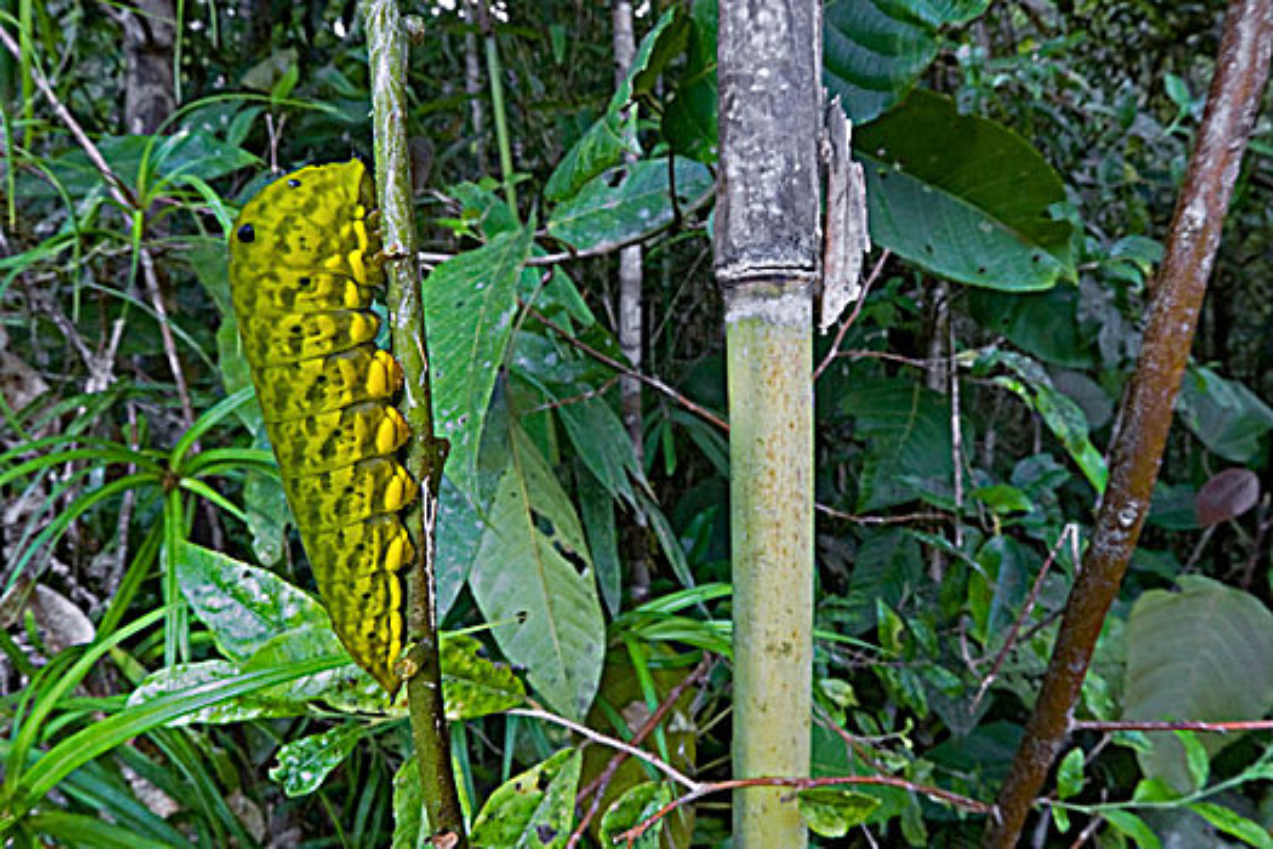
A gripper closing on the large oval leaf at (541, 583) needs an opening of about 0.037 m.
